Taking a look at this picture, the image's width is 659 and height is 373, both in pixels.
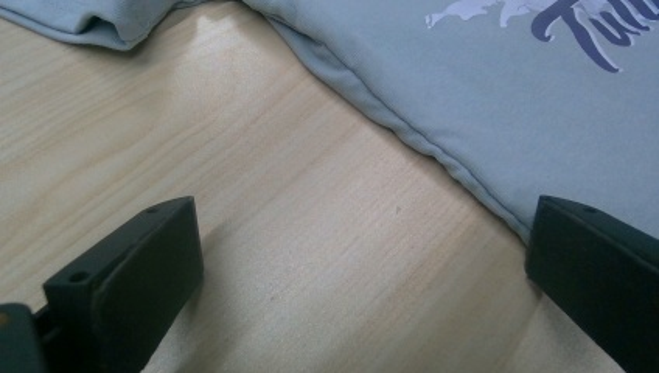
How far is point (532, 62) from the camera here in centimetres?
12.5

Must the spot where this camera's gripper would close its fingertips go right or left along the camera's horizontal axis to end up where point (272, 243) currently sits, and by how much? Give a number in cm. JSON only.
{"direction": "left", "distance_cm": 2.7}

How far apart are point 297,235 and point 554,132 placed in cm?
9.1

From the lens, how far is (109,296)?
54 millimetres

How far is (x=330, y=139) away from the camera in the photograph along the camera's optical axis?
11.5 cm

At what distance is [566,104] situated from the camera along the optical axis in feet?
0.383

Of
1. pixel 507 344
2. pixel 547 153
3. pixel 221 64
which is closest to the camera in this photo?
pixel 507 344

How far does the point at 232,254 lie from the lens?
0.097 meters

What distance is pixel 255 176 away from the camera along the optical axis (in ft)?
0.356

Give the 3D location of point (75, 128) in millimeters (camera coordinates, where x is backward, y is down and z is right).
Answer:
(-118, -20, -89)

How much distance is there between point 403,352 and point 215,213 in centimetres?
6.6

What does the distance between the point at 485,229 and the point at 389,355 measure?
46 mm

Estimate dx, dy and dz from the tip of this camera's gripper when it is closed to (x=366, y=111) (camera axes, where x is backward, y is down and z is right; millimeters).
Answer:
(-7, -33, 3)

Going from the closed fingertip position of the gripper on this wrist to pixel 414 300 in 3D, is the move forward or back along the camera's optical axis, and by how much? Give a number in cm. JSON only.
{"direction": "back", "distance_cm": 2.2}

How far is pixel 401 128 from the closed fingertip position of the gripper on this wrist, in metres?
0.030

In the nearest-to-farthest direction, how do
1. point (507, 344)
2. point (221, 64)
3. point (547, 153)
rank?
point (507, 344)
point (547, 153)
point (221, 64)

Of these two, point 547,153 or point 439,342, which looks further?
point 547,153

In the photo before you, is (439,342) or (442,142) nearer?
(439,342)

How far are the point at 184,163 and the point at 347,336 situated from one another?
2.91 inches

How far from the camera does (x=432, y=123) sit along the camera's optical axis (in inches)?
4.43

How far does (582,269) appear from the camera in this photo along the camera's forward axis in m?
0.069

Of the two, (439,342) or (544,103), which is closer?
(439,342)

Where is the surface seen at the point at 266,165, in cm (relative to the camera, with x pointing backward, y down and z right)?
(-11.1, -0.7, -2.0)

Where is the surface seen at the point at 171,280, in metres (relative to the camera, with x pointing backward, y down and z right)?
(-0.070, 0.020, -0.033)

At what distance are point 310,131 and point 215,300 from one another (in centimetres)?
6.1

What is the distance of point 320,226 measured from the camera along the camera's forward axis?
10.1cm
